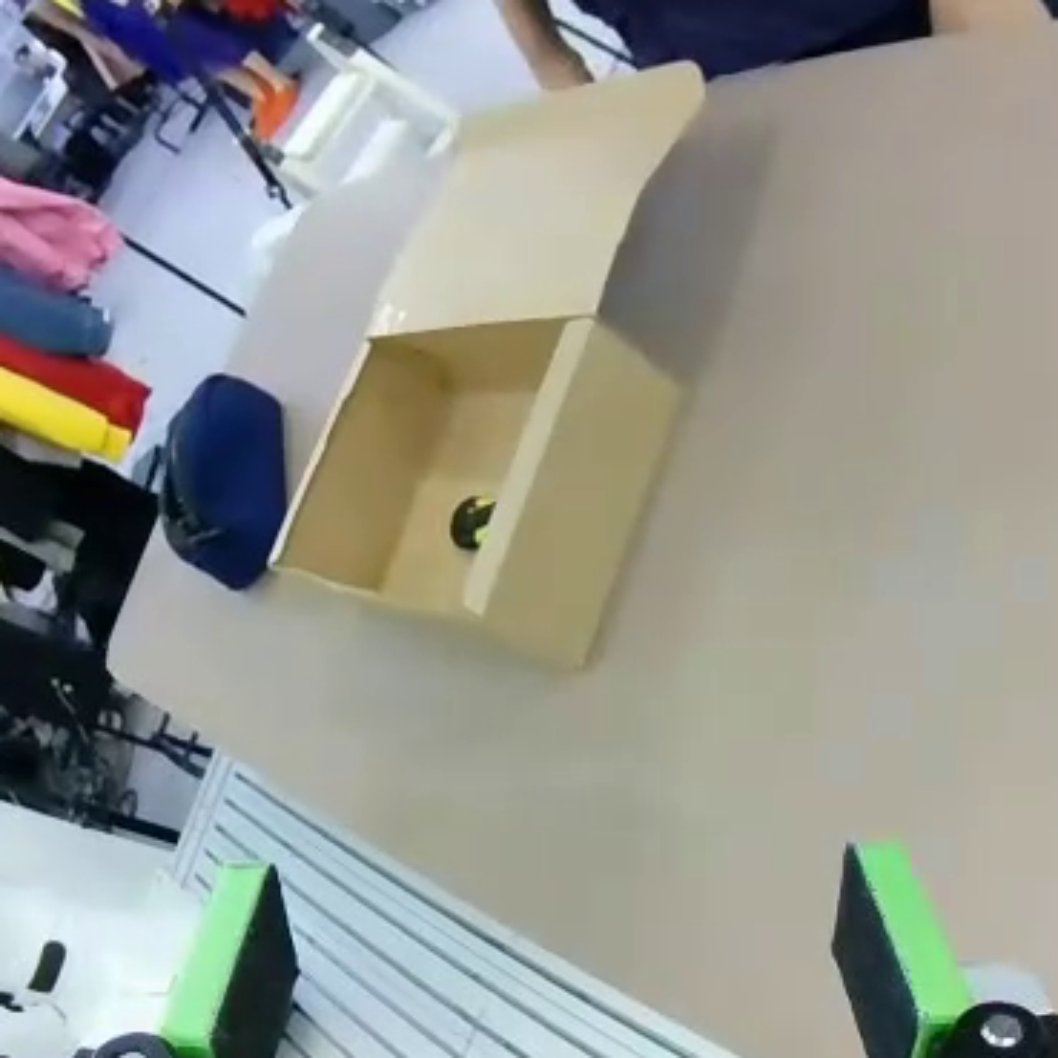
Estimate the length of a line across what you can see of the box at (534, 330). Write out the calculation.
Physical size ≈ 39.5 cm
Edge pixels: (426, 616), (631, 77)
Apparent size = √((631 − 426)² + (616 − 77)²) = 577 px
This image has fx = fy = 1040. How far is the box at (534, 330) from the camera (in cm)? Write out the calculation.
Distance = focal length × physical size / apparent size = 1040 × 39.5 / 577 = 71.2 cm
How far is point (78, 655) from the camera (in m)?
3.077
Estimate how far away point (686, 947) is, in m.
0.477
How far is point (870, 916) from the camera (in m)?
0.123
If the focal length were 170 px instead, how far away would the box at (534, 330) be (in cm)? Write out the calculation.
Distance = focal length × physical size / apparent size = 170 × 39.5 / 577 = 11.6 cm
